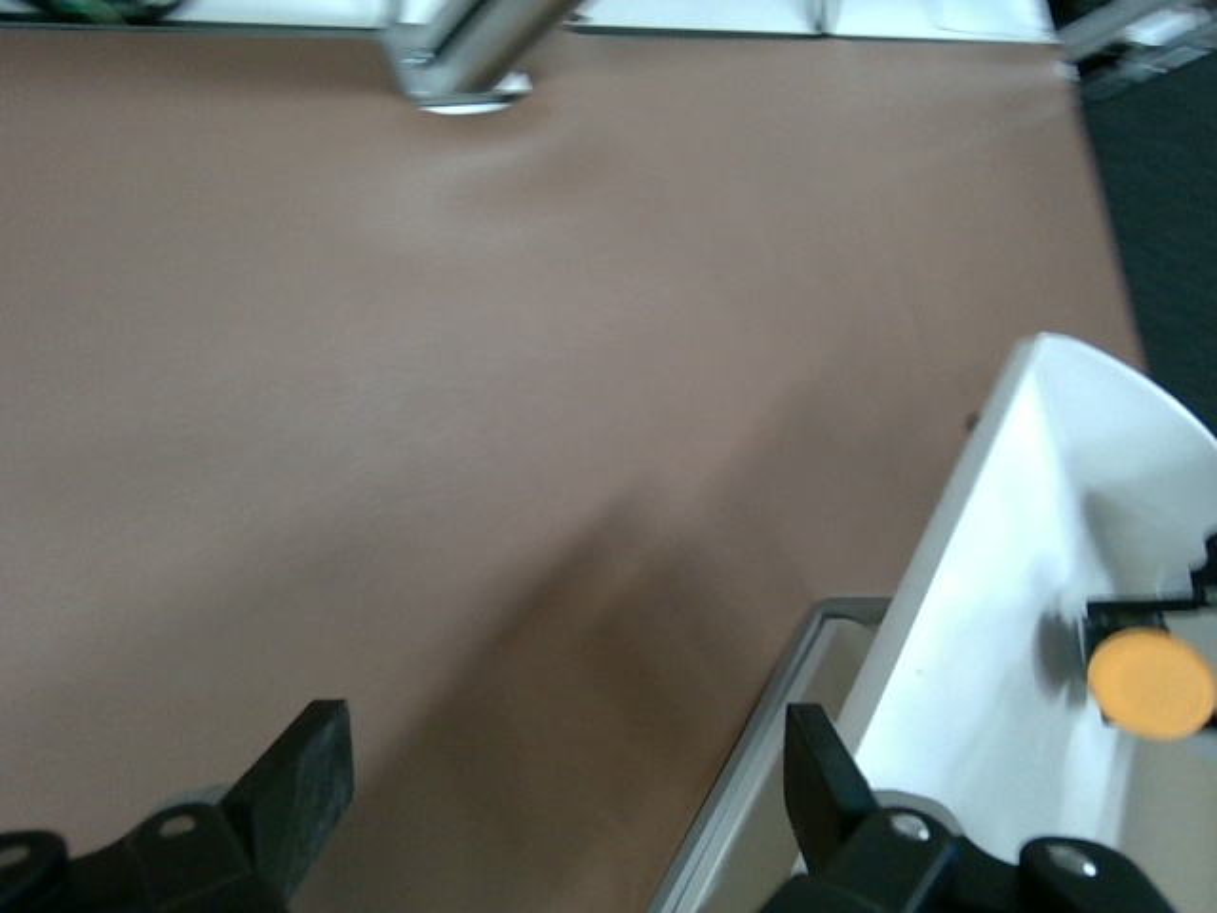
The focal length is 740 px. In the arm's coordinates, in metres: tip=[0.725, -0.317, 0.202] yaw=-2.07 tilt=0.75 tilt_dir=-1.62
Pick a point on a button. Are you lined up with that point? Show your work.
Button: pixel (1153, 679)
Where the gripper would land if lowered vertically: (286, 688)
Gap right in the picture ~ 0.281 m
Gap up in the picture ~ -0.002 m
Picture right, in the arm's axes = (cos(yaw), sin(yaw)) = (cos(-2.07), sin(-2.07)) = (-0.479, -0.878)
Picture up, in the arm's axes = (-sin(yaw), cos(yaw)) = (0.878, -0.479)
Move = gap right * picture right + gap up * picture up = 0.281 * (-0.479, -0.878) + (-0.002) * (0.878, -0.479) = (-0.136, -0.246) m
Target = tip + move = (0.725, -0.317) + (-0.136, -0.246) = (0.589, -0.563) m
Length of the move = sqrt((-0.136)**2 + (-0.246)**2) = 0.281 m
Lined up (within 0.02 m)? 0.281 >= 0.02, so no
